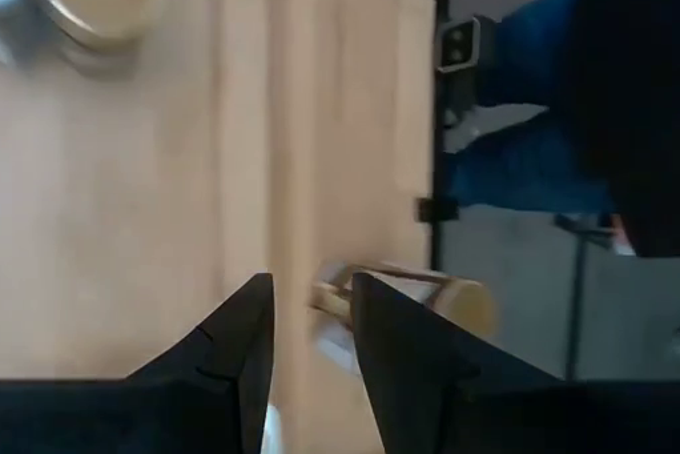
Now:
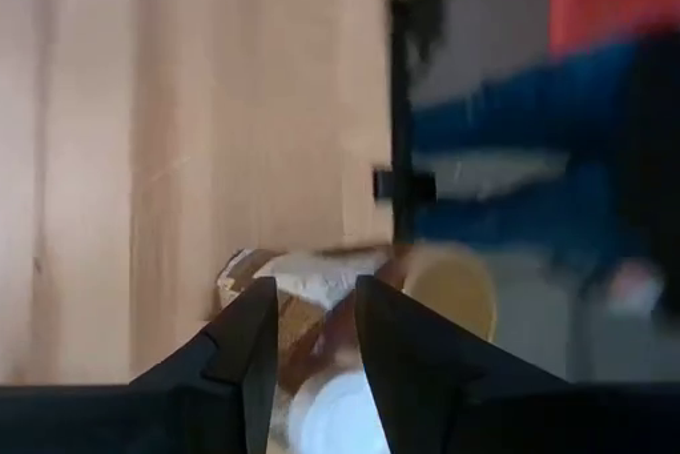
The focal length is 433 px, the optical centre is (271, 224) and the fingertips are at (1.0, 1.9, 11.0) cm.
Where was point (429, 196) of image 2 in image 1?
[454, 217]
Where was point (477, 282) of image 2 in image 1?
[481, 301]
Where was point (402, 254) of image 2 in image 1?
[440, 287]
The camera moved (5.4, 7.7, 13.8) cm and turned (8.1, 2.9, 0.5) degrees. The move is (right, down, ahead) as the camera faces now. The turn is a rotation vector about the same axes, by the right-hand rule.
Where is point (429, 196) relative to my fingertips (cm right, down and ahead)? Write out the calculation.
Same point in image 1: (454, 217)
Lens distortion: small
Without the rotation = (454, 217) rotated by (-8.1, -2.9, -0.5) degrees = (430, 277)
Disparity in y = 277 − 196 = 81 px
Pixels from centre = 277 − 224 = 53 px
Depth = (focal length × move down − pixels from centre × move ahead) / disparity = (433 × 7.7 − 53 × 13.8) / 81 = (3334.1 − 731.4) / 81 = 2602.7 / 81 = 32.1 cm
Right of the camera = (x − centre x) × depth / focal length = (429 − 271) × 32.1 / 433 = 11.7 cm
Down from the camera = (y − centre y) × depth / focal length = (196 − 224) × 32.1 / 433 = -2.1 cm
From the fingertips = (right, down, depth) − fingertips = (11.7, -2.1, 32.1) − (1.0, 1.9, 11.0) = (10.7, -4.0, 21.1) cm
Between the fingers? no
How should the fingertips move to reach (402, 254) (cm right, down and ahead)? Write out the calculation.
Same point in image 1: (440, 287)
Lens distortion: small
Without the rotation = (440, 287) rotated by (-8.1, -2.9, -0.5) degrees = (421, 348)
Disparity in y = 348 − 254 = 94 px
Pixels from centre = 348 − 224 = 124 px
Depth = (focal length × move down − pixels from centre × move ahead) / disparity = (433 × 7.7 − 124 × 13.8) / 94 = (3334.1 − 1711.2) / 94 = 1622.9 / 94 = 17.3 cm
Right of the camera = (x − centre x) × depth / focal length = (402 − 271) × 17.3 / 433 = 5.2 cm
Down from the camera = (y − centre y) × depth / focal length = (254 − 224) × 17.3 / 433 = 1.2 cm
From the fingertips = (right, down, depth) − fingertips = (5.2, 1.2, 17.3) − (1.0, 1.9, 11.0) = (4.2, -0.7, 6.3) cm
Between the fingers? no
